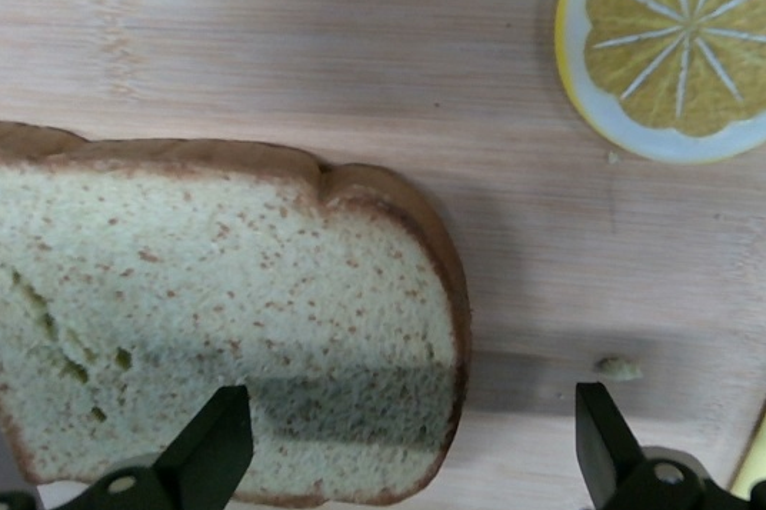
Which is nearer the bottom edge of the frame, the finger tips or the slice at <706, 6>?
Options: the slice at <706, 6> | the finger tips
the finger tips
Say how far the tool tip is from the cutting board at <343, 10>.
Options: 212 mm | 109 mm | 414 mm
109 mm
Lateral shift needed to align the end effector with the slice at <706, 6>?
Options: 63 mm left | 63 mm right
63 mm right
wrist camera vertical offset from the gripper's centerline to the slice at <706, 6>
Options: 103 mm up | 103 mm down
103 mm up
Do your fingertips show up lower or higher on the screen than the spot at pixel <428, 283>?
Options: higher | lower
lower
